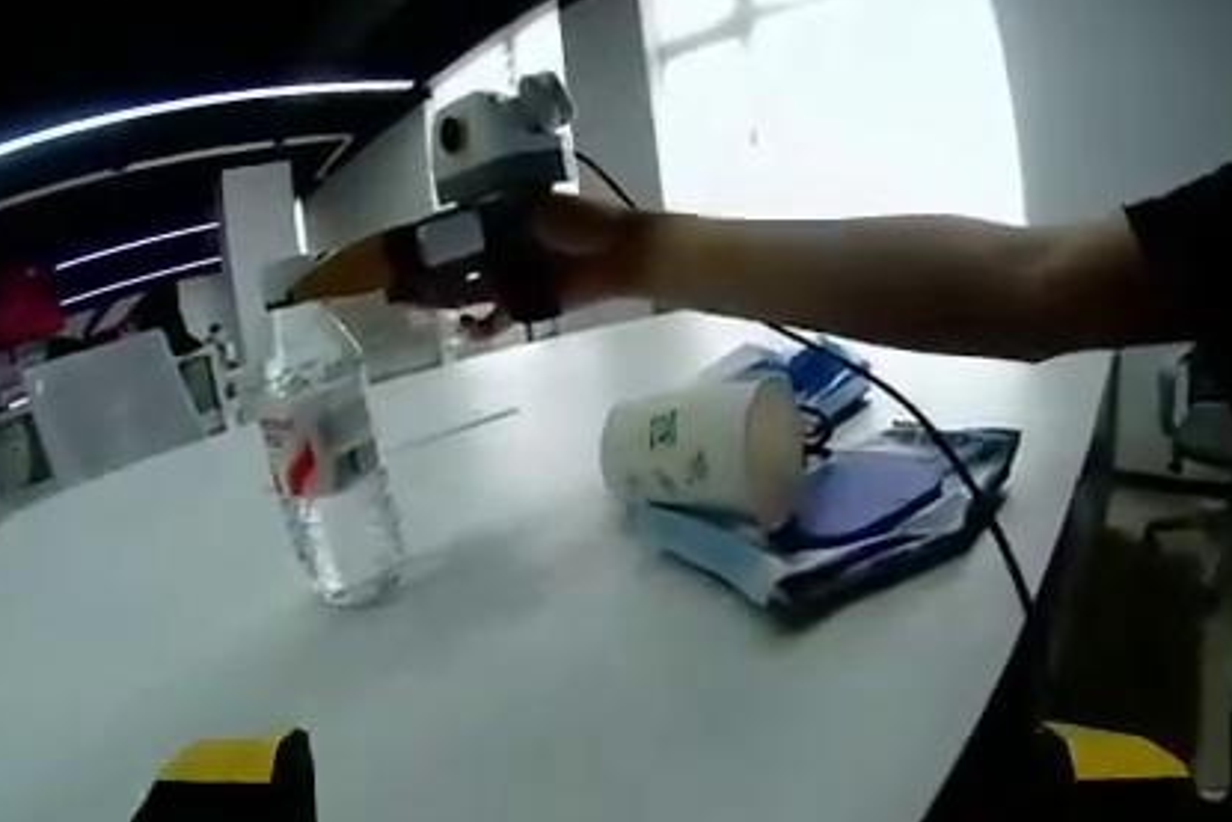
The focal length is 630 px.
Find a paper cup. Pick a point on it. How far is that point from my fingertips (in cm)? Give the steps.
Where the fingertips would meet: at (678, 687), depth ≈ 12.4 cm
Paper cup: at (708, 446), depth ≈ 27.2 cm
Ahead = object depth - fingertip depth = 27.2 - 12.4 = 14.8 cm
Right of the fingertips ≈ 1.0 cm
Down from the fingertips ≈ -4.9 cm
Total distance = sqrt(ahead^2 + right^2 + down^2) = sqrt(14.8^2 + 1.0^2 + (-4.9)^2) = 15.6 cm
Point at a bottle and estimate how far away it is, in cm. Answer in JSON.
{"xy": [313, 411], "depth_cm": 25.5}
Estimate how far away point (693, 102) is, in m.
2.878
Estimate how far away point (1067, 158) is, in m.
1.845
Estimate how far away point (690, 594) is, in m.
0.277
